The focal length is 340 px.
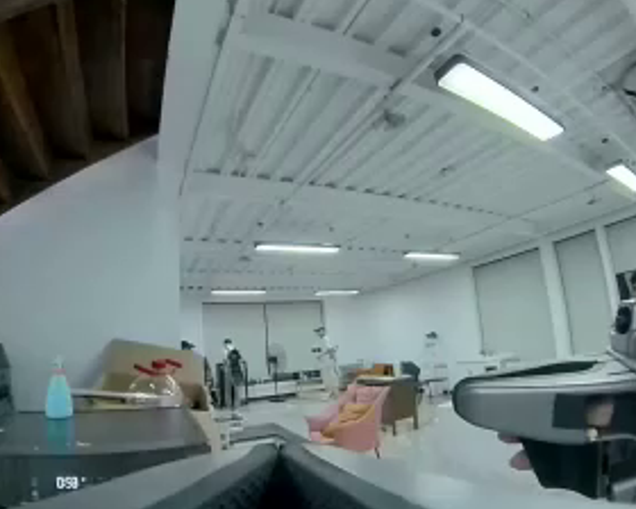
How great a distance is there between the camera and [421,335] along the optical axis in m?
5.70

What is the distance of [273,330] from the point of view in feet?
18.80

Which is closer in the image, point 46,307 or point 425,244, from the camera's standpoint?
point 46,307

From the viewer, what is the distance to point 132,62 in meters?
1.61

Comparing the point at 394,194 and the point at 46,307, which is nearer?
the point at 46,307

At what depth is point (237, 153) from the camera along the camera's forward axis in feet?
9.23

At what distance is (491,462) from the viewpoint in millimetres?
2890

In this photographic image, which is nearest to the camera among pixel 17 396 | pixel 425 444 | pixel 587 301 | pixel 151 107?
pixel 17 396

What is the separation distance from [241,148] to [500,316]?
4.76 metres

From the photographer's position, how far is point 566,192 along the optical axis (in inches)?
159.98

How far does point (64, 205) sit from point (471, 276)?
18.220 feet

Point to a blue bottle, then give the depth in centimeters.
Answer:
(57,391), 79.8 centimeters

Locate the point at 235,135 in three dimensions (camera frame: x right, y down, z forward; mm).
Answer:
(-629, -935, 2552)

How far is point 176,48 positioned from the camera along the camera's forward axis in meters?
1.40

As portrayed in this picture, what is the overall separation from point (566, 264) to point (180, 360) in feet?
18.62

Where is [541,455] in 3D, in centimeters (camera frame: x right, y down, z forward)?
(12.0, 10.2, 14.8)

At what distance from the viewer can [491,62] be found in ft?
6.52

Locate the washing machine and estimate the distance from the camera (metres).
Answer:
(64, 480), 0.452 metres

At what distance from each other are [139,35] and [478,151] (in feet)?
9.54
